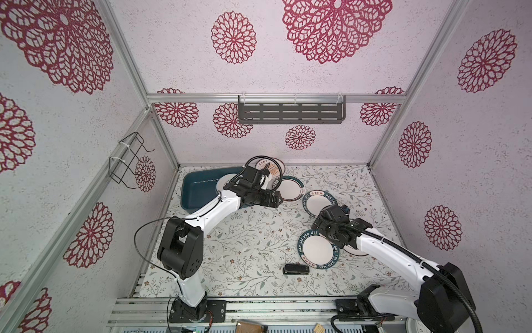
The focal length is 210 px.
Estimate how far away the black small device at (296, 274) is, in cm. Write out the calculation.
Opposite edges: (284, 274), (308, 274)
Actual span ~ 9.4 cm
Apparent span = 308 - 284 = 24 px
Depth = focal length * actual span / apparent span = 210 * 9.4 / 24 = 82.2 cm
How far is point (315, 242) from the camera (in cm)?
92.8
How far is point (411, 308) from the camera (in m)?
0.496
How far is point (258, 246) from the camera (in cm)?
92.4
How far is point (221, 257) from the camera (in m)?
0.888
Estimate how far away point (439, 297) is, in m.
0.403
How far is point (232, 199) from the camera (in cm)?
60.5
